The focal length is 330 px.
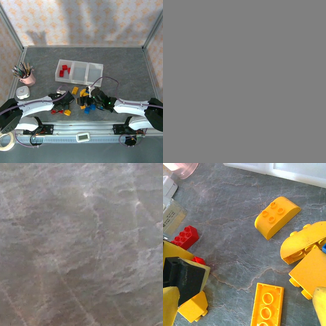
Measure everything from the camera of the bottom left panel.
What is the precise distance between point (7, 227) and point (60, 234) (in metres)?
0.015

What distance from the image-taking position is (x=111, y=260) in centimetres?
9.8

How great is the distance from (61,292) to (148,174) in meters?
0.042

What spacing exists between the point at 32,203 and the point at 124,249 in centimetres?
3.0

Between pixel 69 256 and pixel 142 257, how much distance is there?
2.1 centimetres

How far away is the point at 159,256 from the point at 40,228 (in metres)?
0.035

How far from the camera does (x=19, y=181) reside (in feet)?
0.314

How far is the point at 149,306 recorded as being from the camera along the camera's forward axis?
10.0 cm

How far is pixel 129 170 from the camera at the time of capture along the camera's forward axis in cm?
9.9

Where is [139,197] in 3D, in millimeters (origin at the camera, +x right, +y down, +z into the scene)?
(16, -13, 99)

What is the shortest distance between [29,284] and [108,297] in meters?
0.024

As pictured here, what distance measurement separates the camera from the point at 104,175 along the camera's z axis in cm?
9.8

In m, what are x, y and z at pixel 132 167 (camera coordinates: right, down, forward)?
(0.014, -0.021, 0.099)

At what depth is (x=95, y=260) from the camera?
9.8 cm

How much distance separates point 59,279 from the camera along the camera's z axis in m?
0.097

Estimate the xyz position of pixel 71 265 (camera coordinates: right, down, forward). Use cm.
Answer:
(-0.3, 0.6, 9.7)

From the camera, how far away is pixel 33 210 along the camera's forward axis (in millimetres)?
96

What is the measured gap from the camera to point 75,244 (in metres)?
0.097
